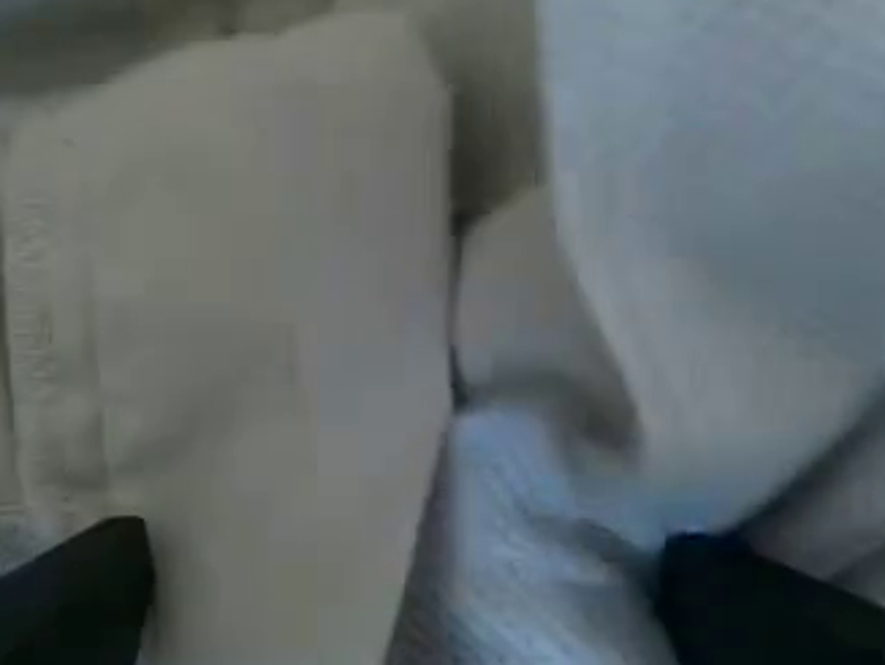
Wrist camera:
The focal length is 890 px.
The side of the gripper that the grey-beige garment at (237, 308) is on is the left.
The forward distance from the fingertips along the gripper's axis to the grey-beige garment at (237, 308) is 11 millimetres.
